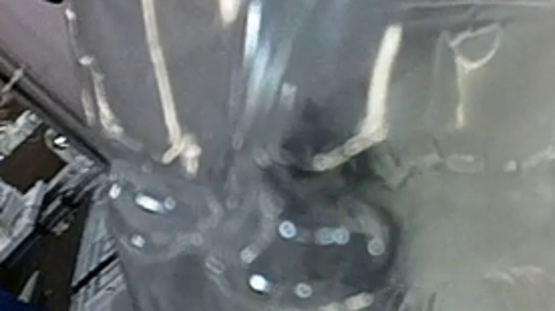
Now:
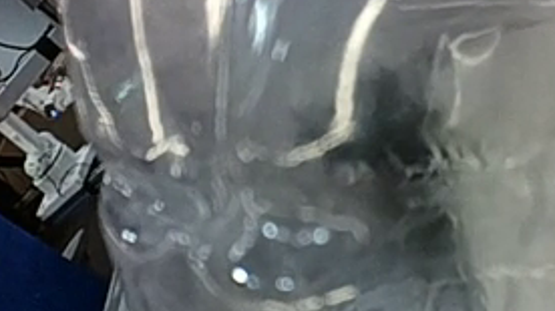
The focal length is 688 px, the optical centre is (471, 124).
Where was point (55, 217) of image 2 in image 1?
[9, 261]
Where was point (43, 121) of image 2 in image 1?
out of view
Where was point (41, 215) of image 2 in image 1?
out of view
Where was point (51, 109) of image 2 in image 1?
out of view
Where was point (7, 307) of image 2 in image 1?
out of view
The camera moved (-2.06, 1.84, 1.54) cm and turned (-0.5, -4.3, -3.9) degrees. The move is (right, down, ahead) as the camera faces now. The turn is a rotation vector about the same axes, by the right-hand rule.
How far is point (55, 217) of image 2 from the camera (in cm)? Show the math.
In image 1: (9, 261)
Lens distortion: too large to triangulate
Depth by eye ≈ 124.4 cm
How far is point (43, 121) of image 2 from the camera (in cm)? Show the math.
In image 1: out of view, so can't triangulate
Depth by eye ≈ 119.9 cm
